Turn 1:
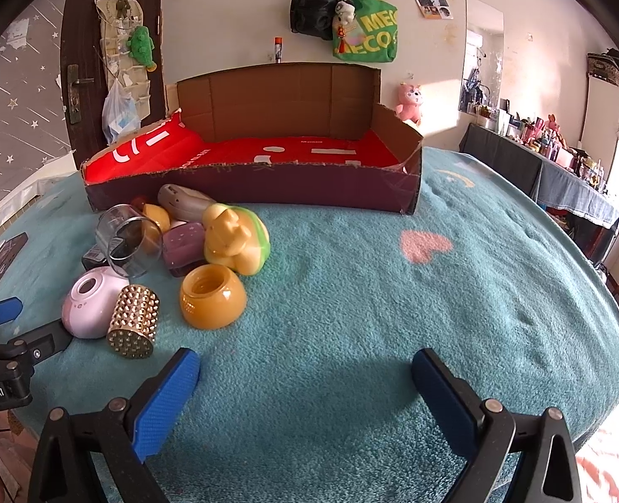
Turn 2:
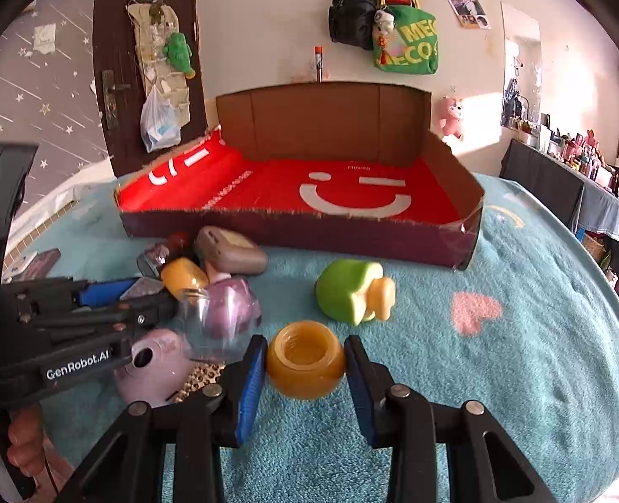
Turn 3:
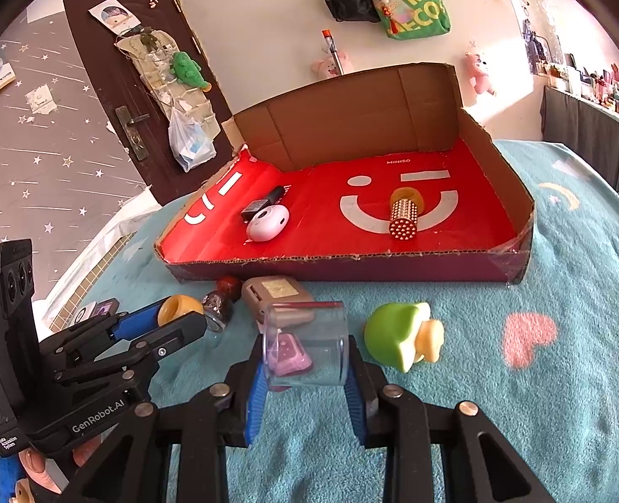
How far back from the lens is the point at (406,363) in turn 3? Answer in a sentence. It's roughly 0.124m from the lens.
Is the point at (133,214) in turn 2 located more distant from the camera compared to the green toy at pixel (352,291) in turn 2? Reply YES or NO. YES
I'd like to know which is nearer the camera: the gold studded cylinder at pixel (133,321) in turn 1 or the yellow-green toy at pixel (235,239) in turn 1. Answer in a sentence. It's the gold studded cylinder.
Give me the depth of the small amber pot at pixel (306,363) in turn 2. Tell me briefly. Roughly 0.103m from the viewpoint.
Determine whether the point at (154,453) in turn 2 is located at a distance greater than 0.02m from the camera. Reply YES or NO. YES
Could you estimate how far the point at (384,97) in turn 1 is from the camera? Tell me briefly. About 1.223m.
